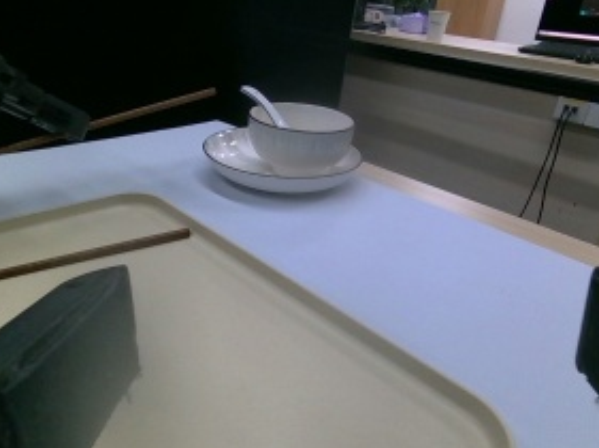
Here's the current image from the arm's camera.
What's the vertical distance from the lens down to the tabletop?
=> about 20.4 cm
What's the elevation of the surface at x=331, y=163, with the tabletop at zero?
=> about 2.9 cm
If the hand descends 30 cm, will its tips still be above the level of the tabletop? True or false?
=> false
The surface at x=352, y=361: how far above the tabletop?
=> about 0.0 cm
